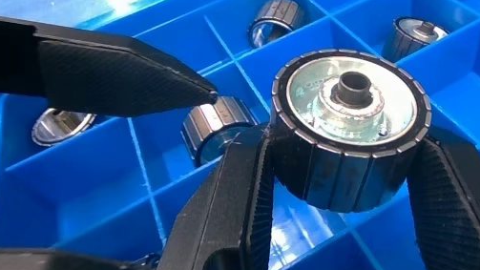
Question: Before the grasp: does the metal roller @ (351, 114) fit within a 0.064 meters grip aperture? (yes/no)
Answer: yes

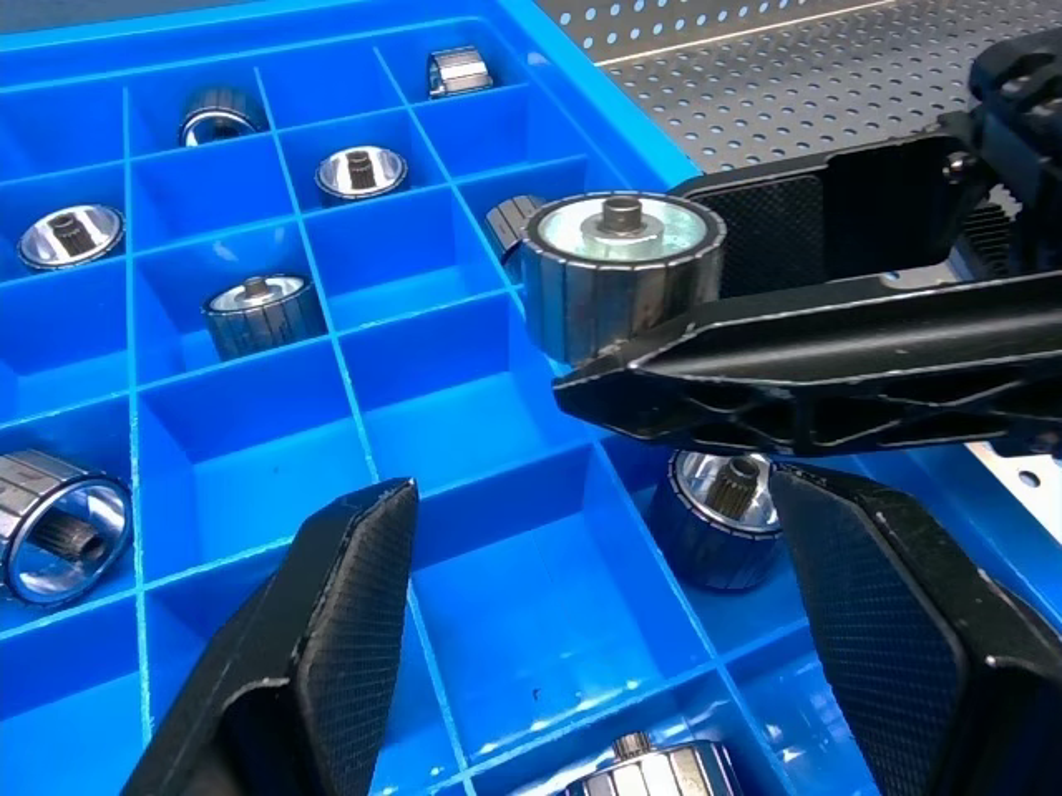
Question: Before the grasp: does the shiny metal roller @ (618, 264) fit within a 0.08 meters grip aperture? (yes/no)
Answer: yes

